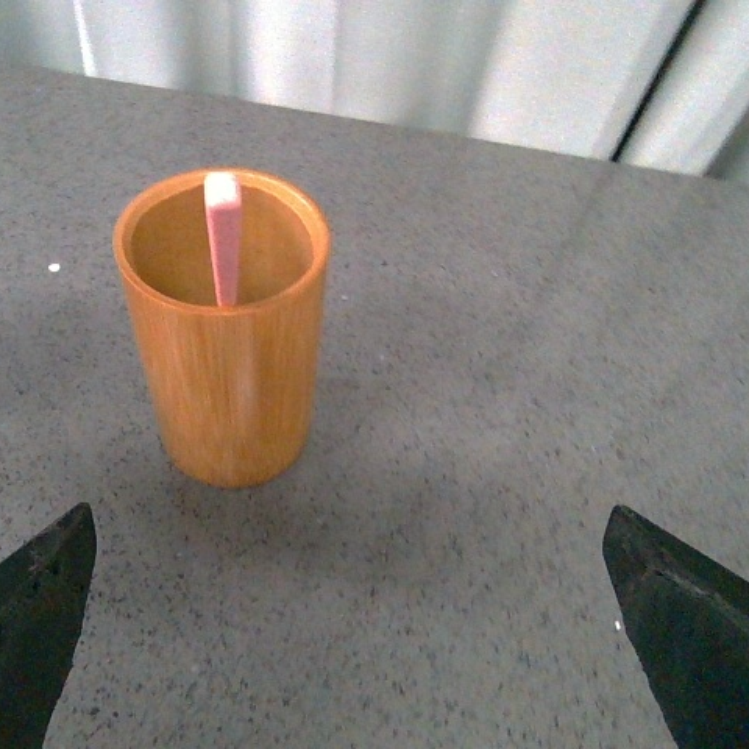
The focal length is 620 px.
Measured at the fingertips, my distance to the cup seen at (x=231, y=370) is thirteen centimetres.
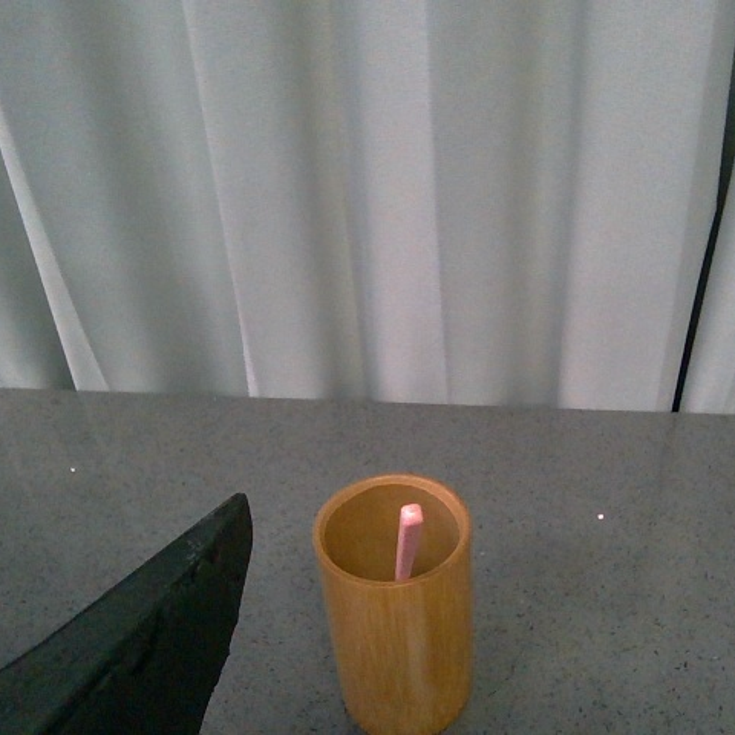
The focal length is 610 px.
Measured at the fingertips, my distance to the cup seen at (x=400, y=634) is twenty-two centimetres.
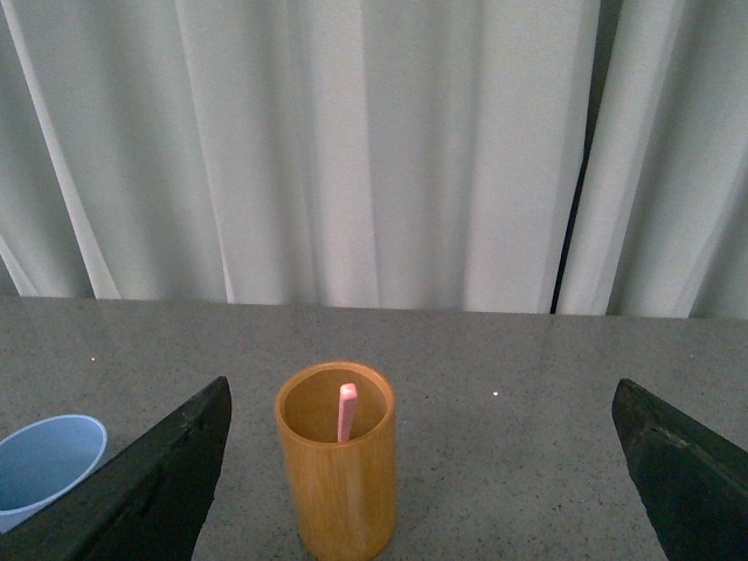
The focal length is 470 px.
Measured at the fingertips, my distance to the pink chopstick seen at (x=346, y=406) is thirteen centimetres.
